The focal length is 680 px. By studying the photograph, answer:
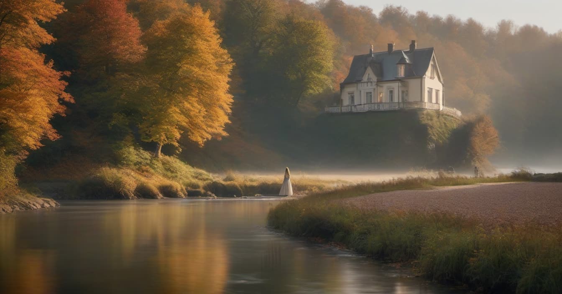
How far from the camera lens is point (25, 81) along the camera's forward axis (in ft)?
128

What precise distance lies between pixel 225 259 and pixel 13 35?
2774 centimetres

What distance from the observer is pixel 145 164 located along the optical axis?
52656mm

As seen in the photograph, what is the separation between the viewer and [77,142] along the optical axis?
51188 mm

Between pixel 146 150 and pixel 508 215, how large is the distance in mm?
42017

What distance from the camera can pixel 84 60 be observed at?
56.6 metres

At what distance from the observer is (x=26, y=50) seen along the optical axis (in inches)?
1580

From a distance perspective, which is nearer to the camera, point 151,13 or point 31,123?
point 31,123

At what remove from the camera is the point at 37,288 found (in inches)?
564

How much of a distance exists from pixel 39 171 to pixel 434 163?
44.0 meters

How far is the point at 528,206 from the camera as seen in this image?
21.1 m

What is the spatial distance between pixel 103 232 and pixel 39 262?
7.30m

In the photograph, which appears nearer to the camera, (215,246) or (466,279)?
(466,279)

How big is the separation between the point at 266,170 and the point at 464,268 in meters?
58.3

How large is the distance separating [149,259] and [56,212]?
18139 millimetres

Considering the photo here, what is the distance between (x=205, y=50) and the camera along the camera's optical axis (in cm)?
5697

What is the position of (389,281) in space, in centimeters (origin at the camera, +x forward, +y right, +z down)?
(1514, 243, 300)

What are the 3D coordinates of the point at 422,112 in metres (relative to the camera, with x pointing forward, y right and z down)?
(78.56, 16.31, -3.99)

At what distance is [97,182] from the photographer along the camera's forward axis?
1828 inches

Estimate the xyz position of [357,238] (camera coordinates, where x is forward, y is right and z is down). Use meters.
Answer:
(19.98, 2.24, 2.70)

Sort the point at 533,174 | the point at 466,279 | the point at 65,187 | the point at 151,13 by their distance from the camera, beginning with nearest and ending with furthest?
the point at 466,279 < the point at 533,174 < the point at 65,187 < the point at 151,13

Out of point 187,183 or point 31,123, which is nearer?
point 31,123

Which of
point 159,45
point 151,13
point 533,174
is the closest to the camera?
point 533,174
